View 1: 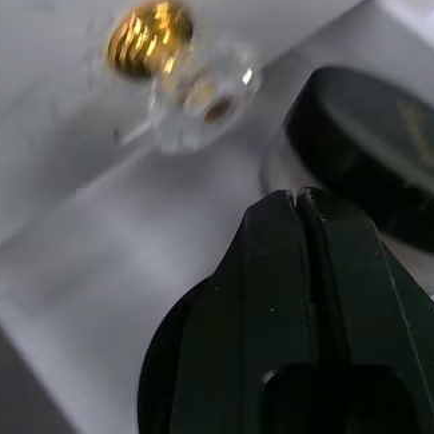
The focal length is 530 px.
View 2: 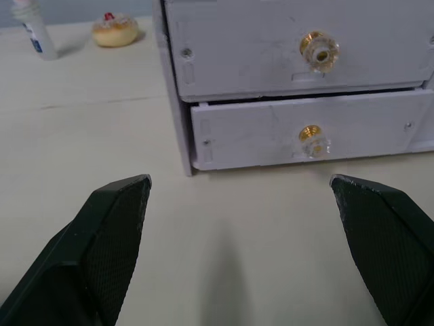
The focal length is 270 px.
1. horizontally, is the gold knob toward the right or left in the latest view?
right
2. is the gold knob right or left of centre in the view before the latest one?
left
